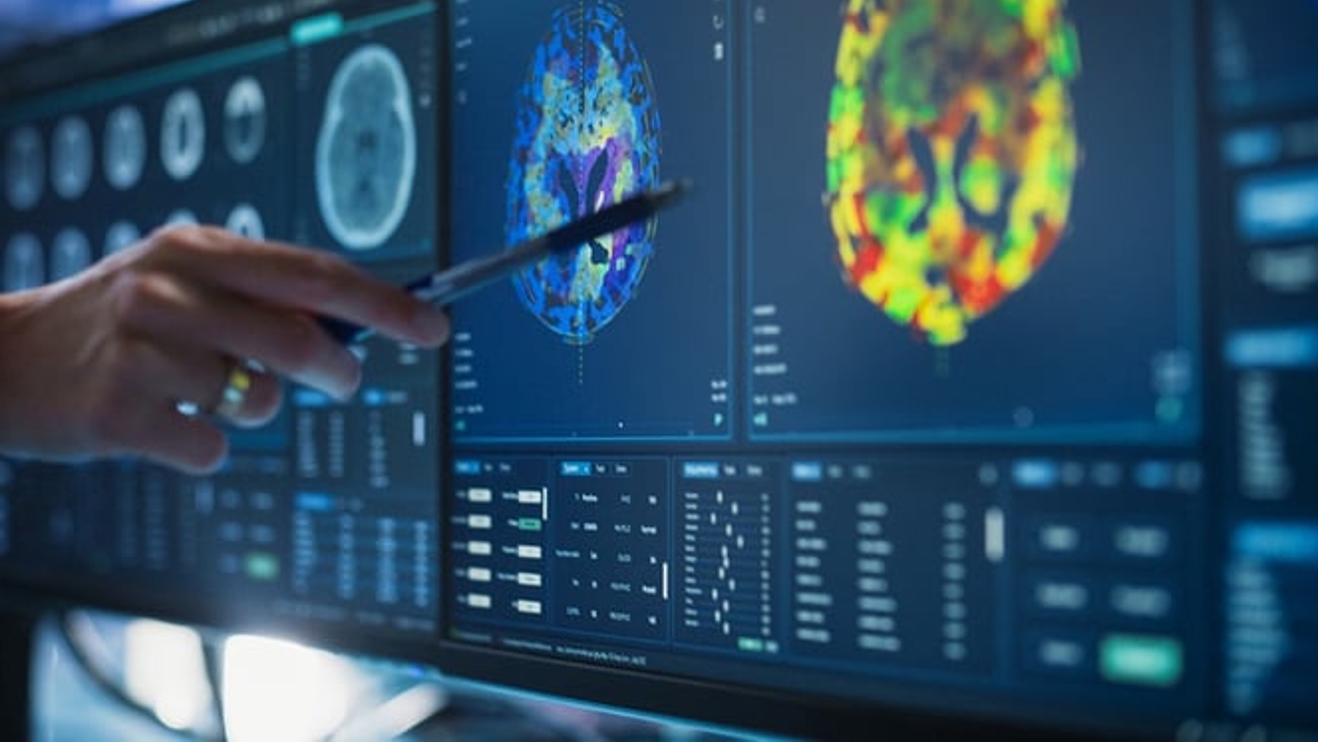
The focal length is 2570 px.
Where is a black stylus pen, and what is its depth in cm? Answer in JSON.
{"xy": [525, 255], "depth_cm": 98.9}
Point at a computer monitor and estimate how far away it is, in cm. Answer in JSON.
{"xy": [245, 166], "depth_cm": 123.5}
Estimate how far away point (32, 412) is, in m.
1.11
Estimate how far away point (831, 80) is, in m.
0.91
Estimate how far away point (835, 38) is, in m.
0.91
